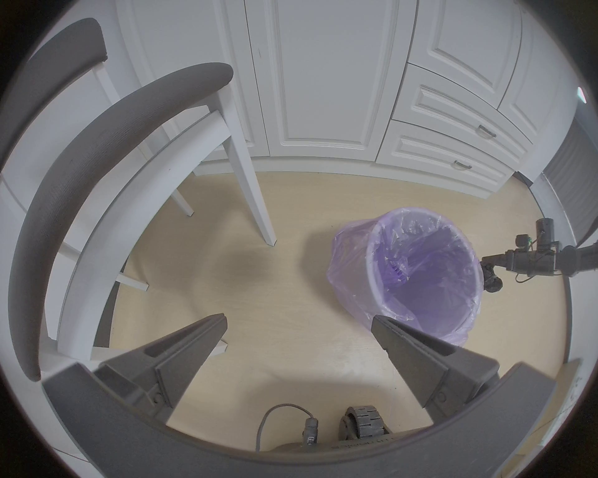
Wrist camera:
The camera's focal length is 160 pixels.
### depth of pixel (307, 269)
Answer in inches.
Estimated at 18.0 inches.

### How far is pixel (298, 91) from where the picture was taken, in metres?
Depth: 0.352 metres.

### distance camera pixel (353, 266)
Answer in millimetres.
Maybe 227 millimetres.

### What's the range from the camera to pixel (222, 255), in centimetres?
I'd estimate 48.4 centimetres.

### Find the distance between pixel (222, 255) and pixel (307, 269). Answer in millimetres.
That's roughly 271 millimetres.

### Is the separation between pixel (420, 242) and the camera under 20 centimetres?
no

